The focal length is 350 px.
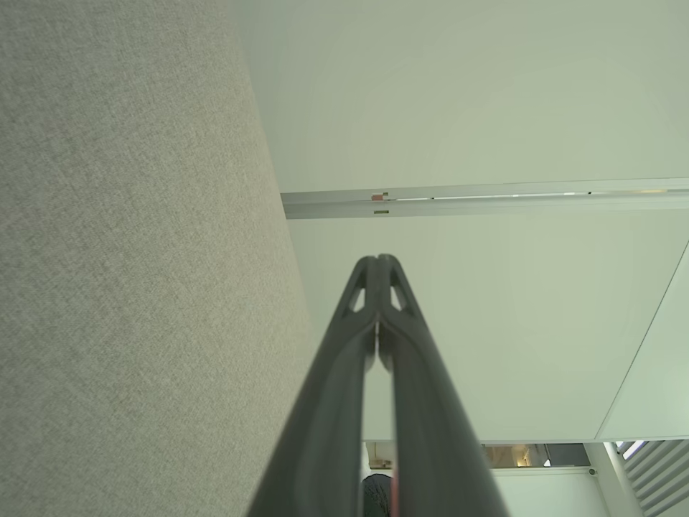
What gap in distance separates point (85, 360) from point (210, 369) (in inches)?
4.44

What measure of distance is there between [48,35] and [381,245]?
72.7 cm

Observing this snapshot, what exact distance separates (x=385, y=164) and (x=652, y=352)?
88.0cm

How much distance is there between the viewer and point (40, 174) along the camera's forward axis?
150mm

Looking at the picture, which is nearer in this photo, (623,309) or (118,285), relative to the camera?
(118,285)

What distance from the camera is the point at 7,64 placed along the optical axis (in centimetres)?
13.4

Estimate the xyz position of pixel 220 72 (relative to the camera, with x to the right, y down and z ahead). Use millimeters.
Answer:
(-105, -158, 296)

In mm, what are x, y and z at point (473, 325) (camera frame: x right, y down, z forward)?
(347, 180, 927)

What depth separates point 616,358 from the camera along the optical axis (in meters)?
0.920

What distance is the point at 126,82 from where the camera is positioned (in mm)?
193

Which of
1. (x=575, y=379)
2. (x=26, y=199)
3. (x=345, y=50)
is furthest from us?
(x=575, y=379)

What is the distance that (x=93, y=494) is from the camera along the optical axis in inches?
7.14

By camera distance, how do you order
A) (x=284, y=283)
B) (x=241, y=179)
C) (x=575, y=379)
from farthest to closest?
1. (x=575, y=379)
2. (x=284, y=283)
3. (x=241, y=179)

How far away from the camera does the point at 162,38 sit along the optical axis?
0.222m

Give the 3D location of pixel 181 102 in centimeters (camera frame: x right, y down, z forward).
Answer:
(-11.2, -10.7, 24.1)

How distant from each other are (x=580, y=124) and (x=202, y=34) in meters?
0.653

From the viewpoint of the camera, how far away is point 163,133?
224 mm

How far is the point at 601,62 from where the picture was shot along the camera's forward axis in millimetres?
550

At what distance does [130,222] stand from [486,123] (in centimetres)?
63.3

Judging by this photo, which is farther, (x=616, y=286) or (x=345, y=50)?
(x=616, y=286)

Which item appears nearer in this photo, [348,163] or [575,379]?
[348,163]

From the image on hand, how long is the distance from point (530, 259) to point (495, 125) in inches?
12.99

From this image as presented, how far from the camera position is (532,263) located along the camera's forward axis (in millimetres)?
791
